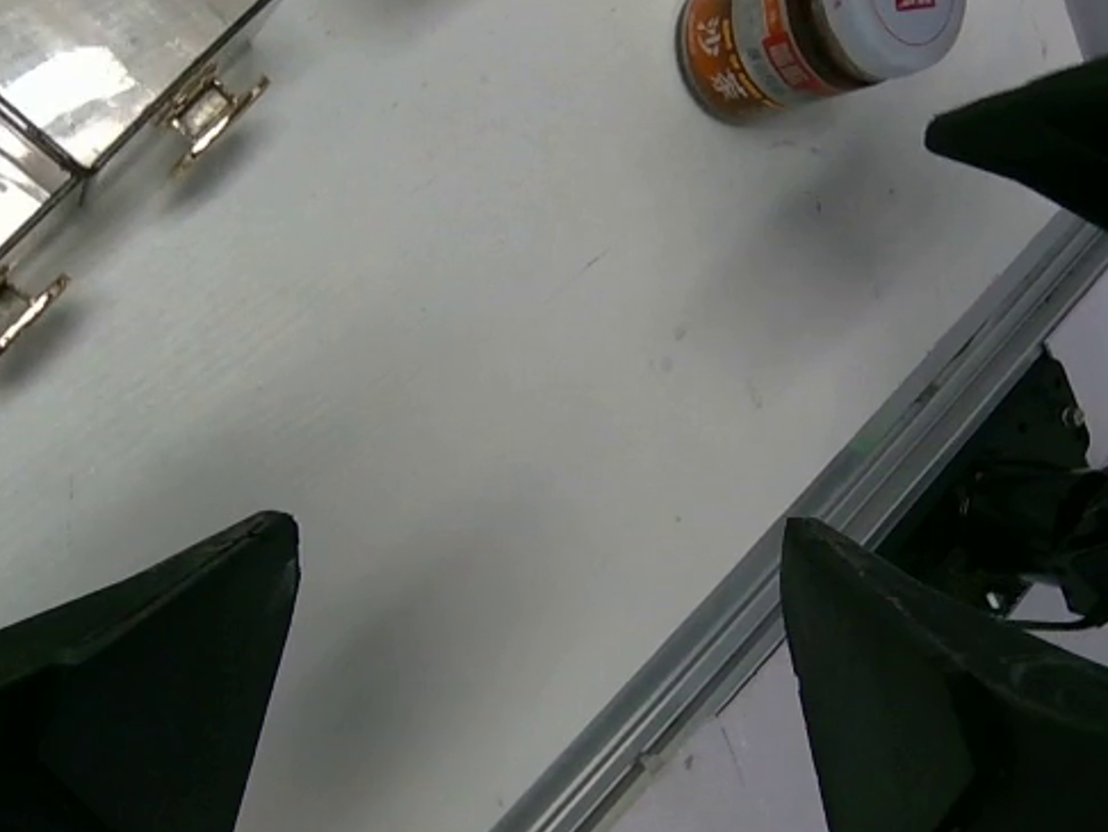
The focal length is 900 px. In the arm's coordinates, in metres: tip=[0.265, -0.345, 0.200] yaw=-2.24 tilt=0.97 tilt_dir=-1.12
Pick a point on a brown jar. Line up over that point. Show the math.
Brown jar: at (849, 5)
Where the gripper would land: (268, 461)
Gap right in the picture ~ 0.165 m
Gap up in the picture ~ 0.152 m
Picture right, in the arm's axes = (cos(yaw), sin(yaw)) = (cos(-2.24), sin(-2.24)) = (-0.620, -0.784)
Picture up, in the arm's axes = (-sin(yaw), cos(yaw)) = (0.784, -0.620)
Move = gap right * picture right + gap up * picture up = 0.165 * (-0.620, -0.784) + 0.152 * (0.784, -0.620) = (0.017, -0.224) m
Target = tip + move = (0.265, -0.345) + (0.017, -0.224) = (0.282, -0.569) m
Length of the move = sqrt(0.017**2 + (-0.224)**2) = 0.225 m
Lined up already (within 0.02 m)? 0.225 >= 0.02, so no
